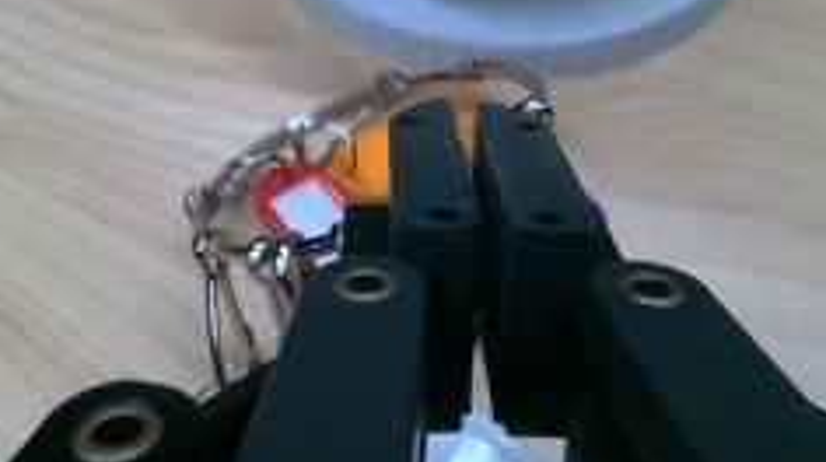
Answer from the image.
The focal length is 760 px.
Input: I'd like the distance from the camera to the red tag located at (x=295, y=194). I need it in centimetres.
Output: 19.6 cm.
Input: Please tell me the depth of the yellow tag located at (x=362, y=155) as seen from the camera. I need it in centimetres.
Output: Roughly 20.7 cm from the viewpoint.
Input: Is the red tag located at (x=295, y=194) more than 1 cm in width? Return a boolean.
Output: true
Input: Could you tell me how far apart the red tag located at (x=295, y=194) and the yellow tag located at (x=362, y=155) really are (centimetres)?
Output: About 2.2 cm apart.
